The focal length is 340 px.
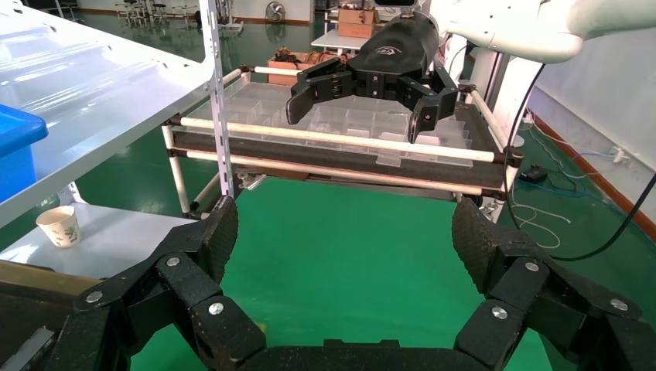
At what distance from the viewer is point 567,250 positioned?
6.340 feet

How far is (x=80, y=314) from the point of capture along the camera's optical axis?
85 millimetres

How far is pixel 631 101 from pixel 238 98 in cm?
252.1

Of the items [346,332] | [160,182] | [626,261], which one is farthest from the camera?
[160,182]

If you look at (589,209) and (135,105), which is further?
(589,209)

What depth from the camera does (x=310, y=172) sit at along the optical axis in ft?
3.54

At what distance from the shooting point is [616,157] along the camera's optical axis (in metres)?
2.28

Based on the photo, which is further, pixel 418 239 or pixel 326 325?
pixel 418 239

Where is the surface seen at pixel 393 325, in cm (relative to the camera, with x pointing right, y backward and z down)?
(10.5, -54.8, 22.1)

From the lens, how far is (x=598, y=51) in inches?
99.76

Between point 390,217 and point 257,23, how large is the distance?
5588 mm

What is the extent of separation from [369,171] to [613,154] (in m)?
2.26

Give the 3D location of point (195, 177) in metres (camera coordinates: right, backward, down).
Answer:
(-0.954, -2.401, -0.088)

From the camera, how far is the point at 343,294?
595 mm

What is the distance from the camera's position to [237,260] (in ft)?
2.12

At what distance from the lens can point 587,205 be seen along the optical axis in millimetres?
2328

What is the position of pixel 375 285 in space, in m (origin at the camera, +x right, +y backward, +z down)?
(0.085, -0.615, 0.176)

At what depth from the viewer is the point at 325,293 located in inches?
23.44

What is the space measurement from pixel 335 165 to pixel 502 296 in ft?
3.27

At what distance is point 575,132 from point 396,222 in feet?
9.09

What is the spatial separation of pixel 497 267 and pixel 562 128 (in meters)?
3.47

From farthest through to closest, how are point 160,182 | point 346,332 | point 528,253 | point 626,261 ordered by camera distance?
point 160,182 > point 626,261 > point 346,332 > point 528,253

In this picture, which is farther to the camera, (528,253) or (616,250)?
(616,250)
